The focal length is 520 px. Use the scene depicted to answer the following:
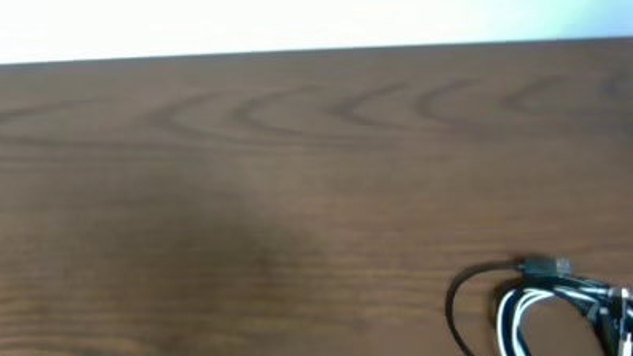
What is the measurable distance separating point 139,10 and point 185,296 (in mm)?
316

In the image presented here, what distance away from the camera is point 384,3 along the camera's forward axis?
60.7 centimetres

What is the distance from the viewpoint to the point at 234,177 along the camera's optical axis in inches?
19.99

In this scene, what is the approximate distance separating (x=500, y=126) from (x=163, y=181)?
1.214 feet

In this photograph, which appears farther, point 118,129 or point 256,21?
point 256,21

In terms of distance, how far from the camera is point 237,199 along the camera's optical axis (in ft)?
1.617

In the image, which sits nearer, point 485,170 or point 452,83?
point 485,170

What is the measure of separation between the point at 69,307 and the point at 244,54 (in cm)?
35.0

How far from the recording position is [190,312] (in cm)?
41.9

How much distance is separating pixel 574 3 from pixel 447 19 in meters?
0.154

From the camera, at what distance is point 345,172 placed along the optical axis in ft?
1.742

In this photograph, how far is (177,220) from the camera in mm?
470

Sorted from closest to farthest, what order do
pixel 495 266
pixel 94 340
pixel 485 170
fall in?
pixel 94 340, pixel 495 266, pixel 485 170

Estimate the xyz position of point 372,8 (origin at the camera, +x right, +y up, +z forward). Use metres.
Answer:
(0.061, 0.191, 0.609)

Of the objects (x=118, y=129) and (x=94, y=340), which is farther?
(x=118, y=129)

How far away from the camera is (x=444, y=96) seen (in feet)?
2.024

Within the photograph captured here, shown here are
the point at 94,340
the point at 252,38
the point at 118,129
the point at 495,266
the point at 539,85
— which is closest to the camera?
the point at 94,340

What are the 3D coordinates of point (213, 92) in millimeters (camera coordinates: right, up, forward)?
(-115, 94, 572)

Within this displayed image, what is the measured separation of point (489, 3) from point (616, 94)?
0.607 feet

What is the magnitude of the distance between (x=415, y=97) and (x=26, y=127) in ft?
1.396

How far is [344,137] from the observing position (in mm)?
559

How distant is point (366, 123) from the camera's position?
0.576m

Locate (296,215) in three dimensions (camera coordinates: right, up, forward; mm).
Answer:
(-20, -36, 492)
